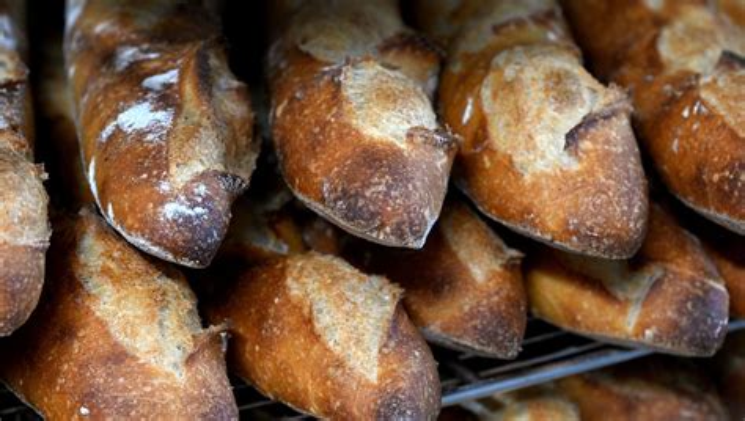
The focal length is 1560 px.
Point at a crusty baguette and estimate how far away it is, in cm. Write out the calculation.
Location: (635, 292)
Edge pixels: (527, 285), (726, 299)
Span in pixels = √((726 - 527)² + (299 - 285)²) = 199 px
True span ≈ 7.5 cm
Distance = focal length × true span / span in pixels = 1560 × 7.5 / 199 = 58.8 cm
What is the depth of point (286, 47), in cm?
59.6
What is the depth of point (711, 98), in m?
0.576
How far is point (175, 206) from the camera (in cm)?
50.7
